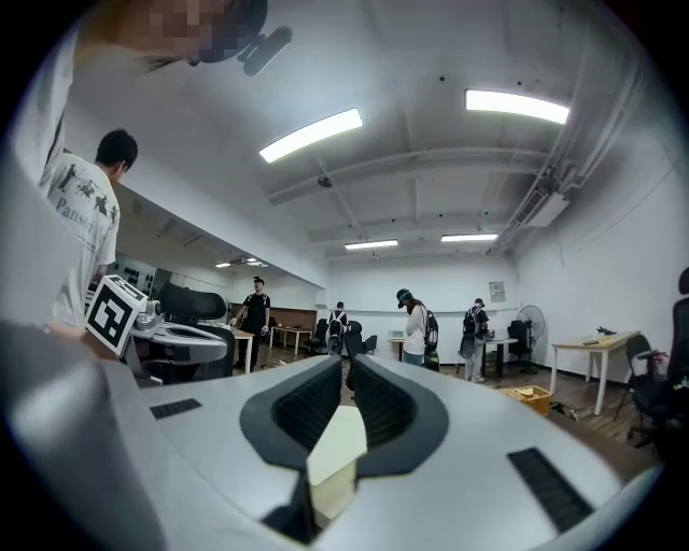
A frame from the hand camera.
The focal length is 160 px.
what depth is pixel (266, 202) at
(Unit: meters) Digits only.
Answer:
3.037
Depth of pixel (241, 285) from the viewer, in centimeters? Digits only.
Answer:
589.4
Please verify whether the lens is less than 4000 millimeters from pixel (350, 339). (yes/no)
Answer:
yes
